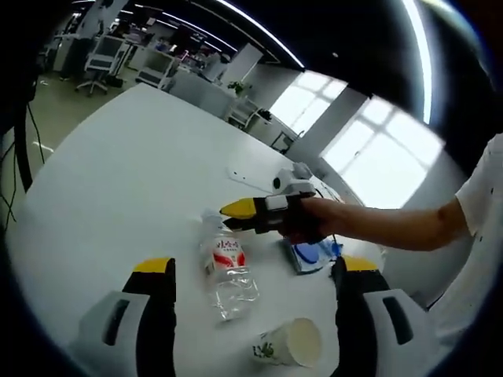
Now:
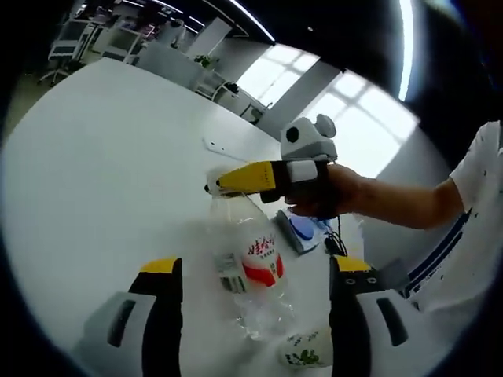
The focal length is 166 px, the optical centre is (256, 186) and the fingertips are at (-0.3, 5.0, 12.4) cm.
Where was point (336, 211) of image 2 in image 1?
[324, 236]
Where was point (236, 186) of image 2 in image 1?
[231, 213]
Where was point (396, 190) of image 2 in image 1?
[383, 213]
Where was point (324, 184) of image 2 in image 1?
[299, 213]
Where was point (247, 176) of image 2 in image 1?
[238, 207]
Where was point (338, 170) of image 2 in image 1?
[311, 201]
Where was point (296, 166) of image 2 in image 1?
[271, 199]
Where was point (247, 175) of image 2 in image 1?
[238, 206]
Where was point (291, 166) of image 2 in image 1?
[267, 199]
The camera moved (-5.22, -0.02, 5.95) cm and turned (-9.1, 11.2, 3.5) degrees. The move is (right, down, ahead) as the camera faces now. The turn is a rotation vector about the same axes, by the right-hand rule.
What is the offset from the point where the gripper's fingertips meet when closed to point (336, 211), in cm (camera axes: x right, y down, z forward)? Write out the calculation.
Match in image 1: (324, 236)
Lens distortion: small
Without the rotation = (324, 236) rotated by (9.1, -11.2, -3.5) degrees = (289, 203)
Parallax in x = 289 - 336 = -47 px
Pixels from centre = 289 - 256 = 33 px
Depth = (focal length · move right - pixels from centre · move ahead) / parallax = (166 · (-5.22) - 33 · 5.95) / (-47) = (-866.52 - 196.35) / (-47) = -1062.87 / (-47) = 22.6 cm
Right of the camera ≈ 12.1 cm
Down from the camera ≈ 3.7 cm
From the fingertips = (right, down, depth) - fingertips = (12.1, 3.7, 22.6) - (-0.3, 5.0, 12.4) = (12.4, -1.3, 10.2) cm
Between the fingers? no
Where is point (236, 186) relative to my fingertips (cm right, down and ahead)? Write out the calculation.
Match in image 1: (231, 213)
Lens distortion: small
Without the rotation = (231, 213) rotated by (9.1, -11.2, -3.5) degrees = (198, 190)
Parallax in x = 198 - 236 = -38 px
Pixels from centre = 198 - 256 = -58 px
Depth = (focal length · move right - pixels from centre · move ahead) / parallax = (166 · (-5.22) - (-58) · 5.95) / (-38) = (-866.52 - (-345.1)) / (-38) = -521.42 / (-38) = 13.7 cm
Right of the camera = (x - centre x) · depth / focal length = (236 - 256) · 13.7 / 166 = -1.7 cm
Down from the camera = (y - centre y) · depth / focal length = (186 - 186) · 13.7 / 166 = 0.0 cm
From the fingertips = (right, down, depth) - fingertips = (-1.7, 0.0, 13.7) - (-0.3, 5.0, 12.4) = (-1.4, -5.0, 1.3) cm
Between the fingers? no
